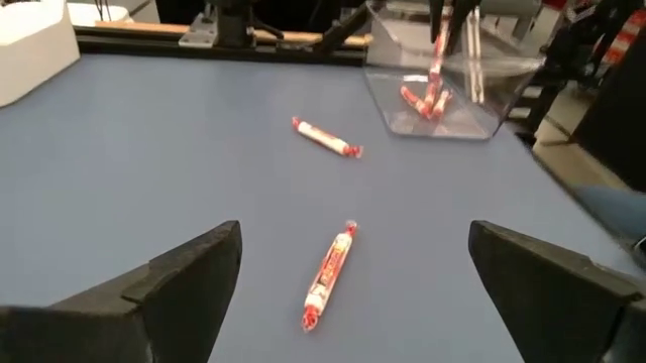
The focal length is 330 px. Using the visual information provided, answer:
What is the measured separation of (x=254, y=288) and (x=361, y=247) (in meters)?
0.084

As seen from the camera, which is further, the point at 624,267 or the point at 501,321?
the point at 624,267

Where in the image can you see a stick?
(330, 272)

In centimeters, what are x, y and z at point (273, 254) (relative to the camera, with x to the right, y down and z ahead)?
(-3.8, 5.0, 23.6)

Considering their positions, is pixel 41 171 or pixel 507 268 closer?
pixel 507 268

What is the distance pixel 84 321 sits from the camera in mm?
47

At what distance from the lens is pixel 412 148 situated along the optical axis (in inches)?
14.36

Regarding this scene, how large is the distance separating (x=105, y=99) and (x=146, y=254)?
26.0 cm

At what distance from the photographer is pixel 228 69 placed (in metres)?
0.490

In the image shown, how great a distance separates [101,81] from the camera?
422mm

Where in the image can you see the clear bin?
(444, 101)

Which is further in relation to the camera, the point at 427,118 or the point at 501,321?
the point at 427,118

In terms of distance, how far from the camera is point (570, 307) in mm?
67

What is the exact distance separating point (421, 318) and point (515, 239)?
0.462 ft

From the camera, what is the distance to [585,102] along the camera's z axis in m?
2.718

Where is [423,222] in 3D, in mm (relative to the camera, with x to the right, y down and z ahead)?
(83, 32, 278)

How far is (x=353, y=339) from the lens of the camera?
19.4 centimetres

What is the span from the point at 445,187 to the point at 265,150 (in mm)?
183

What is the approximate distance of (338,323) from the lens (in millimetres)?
201
